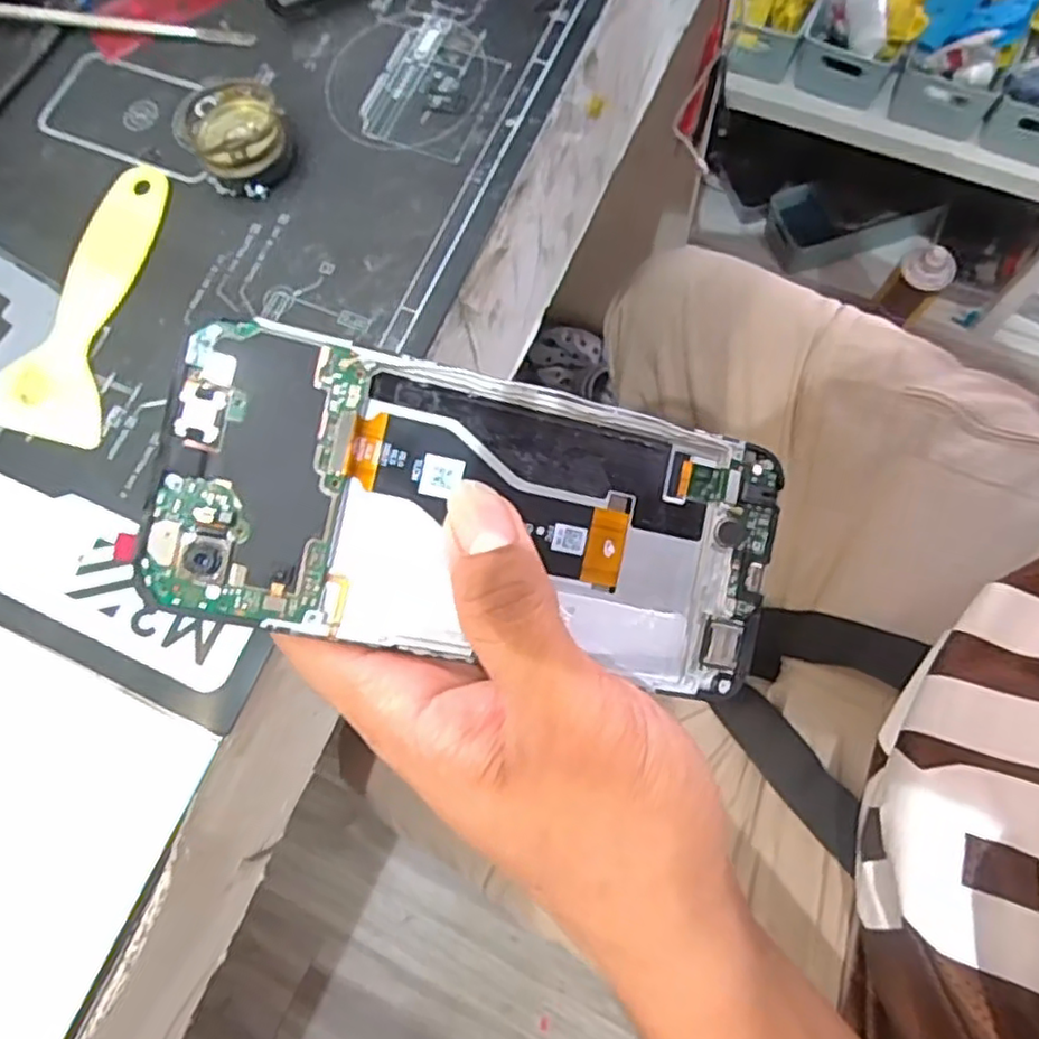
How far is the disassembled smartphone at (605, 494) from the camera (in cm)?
19.5
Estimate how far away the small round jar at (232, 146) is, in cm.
30.9
